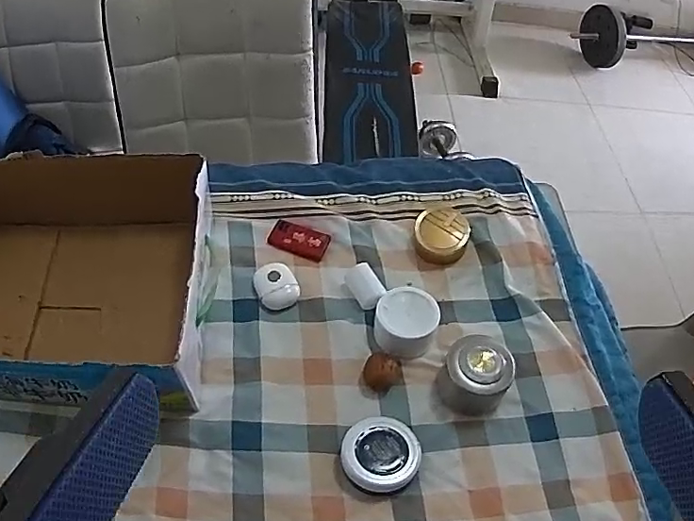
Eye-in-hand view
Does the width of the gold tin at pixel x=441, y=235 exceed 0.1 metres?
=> Nope.
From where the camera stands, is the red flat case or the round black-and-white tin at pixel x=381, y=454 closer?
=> The round black-and-white tin.
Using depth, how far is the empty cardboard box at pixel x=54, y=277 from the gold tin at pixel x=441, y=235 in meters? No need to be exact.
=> 0.38 metres.
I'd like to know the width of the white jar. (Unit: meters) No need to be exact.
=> 0.06 metres.
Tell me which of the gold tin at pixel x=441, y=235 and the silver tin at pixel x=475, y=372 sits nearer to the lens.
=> The silver tin.
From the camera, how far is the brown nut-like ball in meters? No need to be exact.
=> 0.47 metres.
